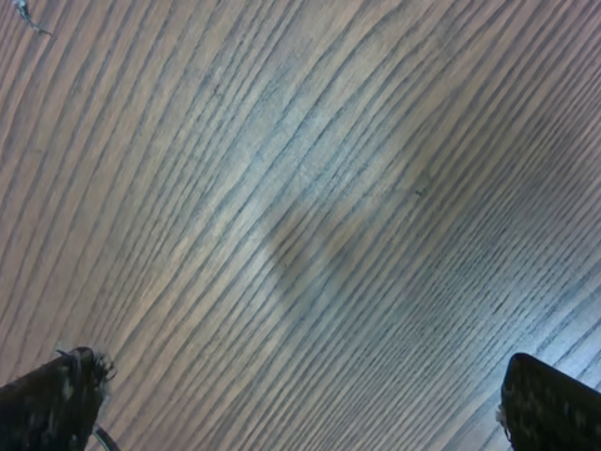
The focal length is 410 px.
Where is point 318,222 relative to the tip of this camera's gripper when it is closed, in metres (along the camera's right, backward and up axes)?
(0.007, -0.101, 0.036)

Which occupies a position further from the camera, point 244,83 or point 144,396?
point 144,396

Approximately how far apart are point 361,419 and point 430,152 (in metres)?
0.14

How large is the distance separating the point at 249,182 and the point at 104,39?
0.10 metres

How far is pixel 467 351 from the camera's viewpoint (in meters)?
0.19

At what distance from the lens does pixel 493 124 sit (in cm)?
17.5

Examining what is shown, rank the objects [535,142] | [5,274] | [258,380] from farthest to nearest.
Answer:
[5,274] → [258,380] → [535,142]

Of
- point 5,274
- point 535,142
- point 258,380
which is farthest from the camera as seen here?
point 5,274

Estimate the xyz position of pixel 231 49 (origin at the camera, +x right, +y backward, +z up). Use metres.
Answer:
(-0.032, -0.191, 0.083)

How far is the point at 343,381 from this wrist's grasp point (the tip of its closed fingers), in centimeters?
12.2

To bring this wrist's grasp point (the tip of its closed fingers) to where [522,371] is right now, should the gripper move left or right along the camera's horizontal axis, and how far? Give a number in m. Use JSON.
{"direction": "right", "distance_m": 0.047}

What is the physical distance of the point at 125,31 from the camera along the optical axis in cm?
19.9

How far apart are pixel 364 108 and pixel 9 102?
18.8 cm

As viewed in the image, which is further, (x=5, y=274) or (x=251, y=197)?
(x=5, y=274)

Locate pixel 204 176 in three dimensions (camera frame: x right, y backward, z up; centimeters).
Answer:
(-4.7, -20.3, 2.5)

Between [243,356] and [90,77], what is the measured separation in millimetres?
163

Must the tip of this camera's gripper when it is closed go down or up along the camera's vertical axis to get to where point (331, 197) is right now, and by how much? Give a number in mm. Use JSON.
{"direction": "up", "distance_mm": 48}

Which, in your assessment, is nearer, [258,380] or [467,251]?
[467,251]

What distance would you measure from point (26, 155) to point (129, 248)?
76mm

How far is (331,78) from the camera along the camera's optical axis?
0.605 ft

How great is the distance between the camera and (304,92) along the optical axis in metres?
0.19

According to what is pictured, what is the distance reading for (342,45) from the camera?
0.18 meters

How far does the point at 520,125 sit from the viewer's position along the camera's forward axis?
17.3 cm

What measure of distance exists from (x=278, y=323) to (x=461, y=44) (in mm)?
155

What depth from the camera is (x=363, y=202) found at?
0.19 metres

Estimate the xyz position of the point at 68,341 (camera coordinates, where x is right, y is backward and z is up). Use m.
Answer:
(-0.133, -0.234, -0.066)

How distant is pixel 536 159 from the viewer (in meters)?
0.17
